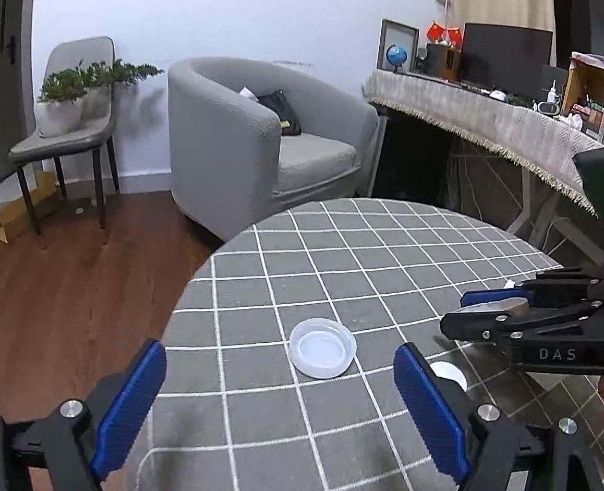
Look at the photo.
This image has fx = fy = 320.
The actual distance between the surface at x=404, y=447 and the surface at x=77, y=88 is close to 128 cm.
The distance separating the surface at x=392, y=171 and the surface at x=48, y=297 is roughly 164 cm.
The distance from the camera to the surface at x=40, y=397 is 53 cm.
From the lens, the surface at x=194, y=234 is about 123 cm away.
